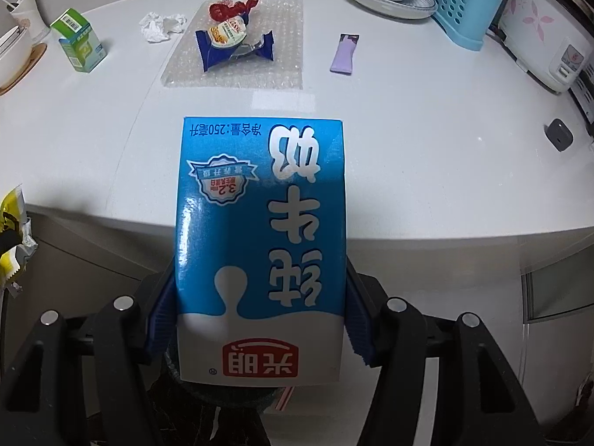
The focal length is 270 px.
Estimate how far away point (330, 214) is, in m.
0.093
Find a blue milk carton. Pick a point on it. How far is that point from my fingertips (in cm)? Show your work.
Where the fingertips would meet: at (264, 259), depth ≈ 12.9 cm
Blue milk carton: at (262, 224), depth ≈ 9.2 cm
Forward = object depth - fingertip depth = 9.2 - 12.9 = -3.7 cm
Right of the fingertips ≈ -0.1 cm
Down from the fingertips ≈ -2.3 cm
Total distance = sqrt(forward^2 + right^2 + down^2) = sqrt((-3.7)^2 + (-0.1)^2 + (-2.3)^2) = 4.4 cm
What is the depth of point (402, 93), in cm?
28.1
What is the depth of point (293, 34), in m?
0.342
